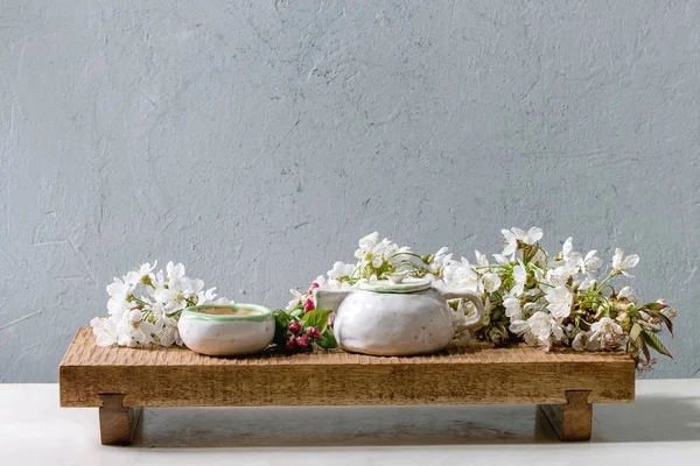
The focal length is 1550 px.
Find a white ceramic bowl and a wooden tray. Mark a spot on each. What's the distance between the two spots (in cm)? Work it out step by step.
White ceramic bowl: pixel (226, 329), depth ≈ 132.9 cm
Wooden tray: pixel (344, 383), depth ≈ 132.4 cm
Gap across the image ≈ 11.1 cm
Depth gap = 132.9 − 132.4 = 0.5 cm
Straight-line distance = √(gap across the image² + depth gap²) = √(11.1² + 0.5²) = 11.1 cm
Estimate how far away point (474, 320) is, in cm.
139.6
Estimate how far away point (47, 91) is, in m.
1.56
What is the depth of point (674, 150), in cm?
160.1
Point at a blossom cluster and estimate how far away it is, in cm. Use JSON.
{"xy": [525, 294], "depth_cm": 141.4}
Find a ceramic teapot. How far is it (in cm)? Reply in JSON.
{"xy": [396, 316], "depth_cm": 134.3}
